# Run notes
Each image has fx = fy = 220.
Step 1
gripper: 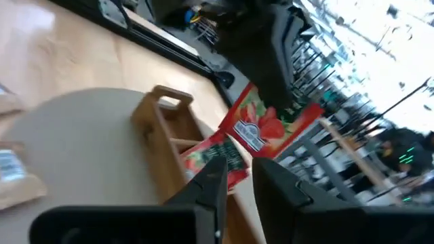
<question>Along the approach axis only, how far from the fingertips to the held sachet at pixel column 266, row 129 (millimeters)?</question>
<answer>About 96 millimeters.</answer>
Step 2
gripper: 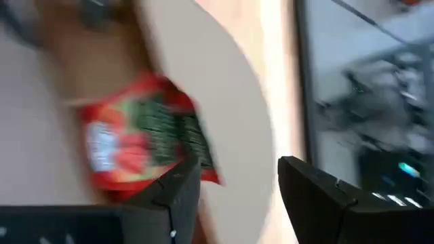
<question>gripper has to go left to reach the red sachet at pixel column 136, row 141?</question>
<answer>yep</answer>
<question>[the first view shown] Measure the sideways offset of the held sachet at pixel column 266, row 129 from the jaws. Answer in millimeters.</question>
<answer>Estimate: 35 millimeters to the right.</answer>
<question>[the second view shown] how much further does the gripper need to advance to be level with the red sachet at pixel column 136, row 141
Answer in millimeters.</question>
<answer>33 millimeters from the fingertips.</answer>
